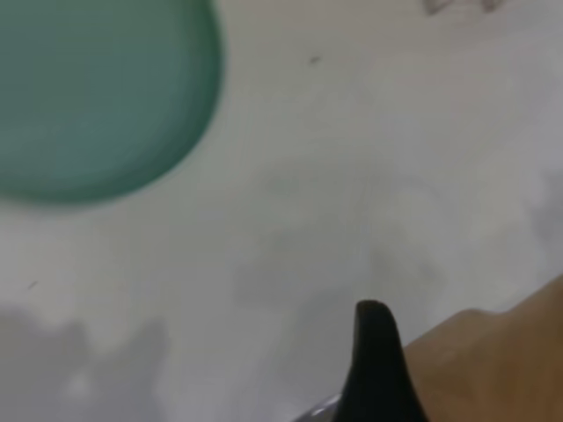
Depth reading at the spot at 62,244? Report lengths in m.
It's 0.313 m away.
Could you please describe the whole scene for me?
A pale, whitish surface fills most of the view, with a rounded teal-green item, possibly a plate, partly visible at the top left. At the bottom right there is a tan-brown object next to a dark, finger-like part that is probably the gripper. The picture is rather blurry, and a small metallic-looking item is cut off at the top edge.
Tell me the distance from the viewpoint to the green plate at 96,88. Report lengths in m.
Roughly 0.336 m.
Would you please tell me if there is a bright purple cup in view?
No, there isn't.
dist the spot at 165,22 to the spot at 62,244? Report lengths in m.
Straight line: 0.164 m.
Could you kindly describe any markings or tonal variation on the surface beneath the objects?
It has soft grey shadowy patches and a few small dark specks.
